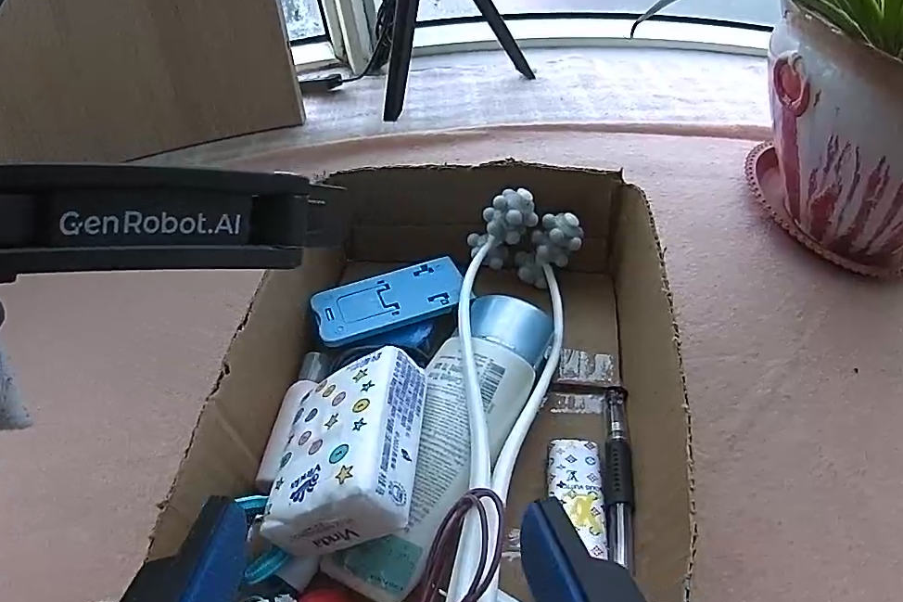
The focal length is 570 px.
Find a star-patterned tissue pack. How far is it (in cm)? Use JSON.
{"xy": [347, 450], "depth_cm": 18.6}
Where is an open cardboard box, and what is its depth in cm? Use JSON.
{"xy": [660, 311], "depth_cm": 20.9}
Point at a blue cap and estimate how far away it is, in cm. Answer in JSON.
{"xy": [495, 334], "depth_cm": 23.9}
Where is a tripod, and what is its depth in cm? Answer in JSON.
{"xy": [403, 1], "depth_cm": 39.1}
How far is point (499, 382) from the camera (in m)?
0.227
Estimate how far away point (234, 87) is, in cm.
44.9
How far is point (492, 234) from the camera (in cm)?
27.5
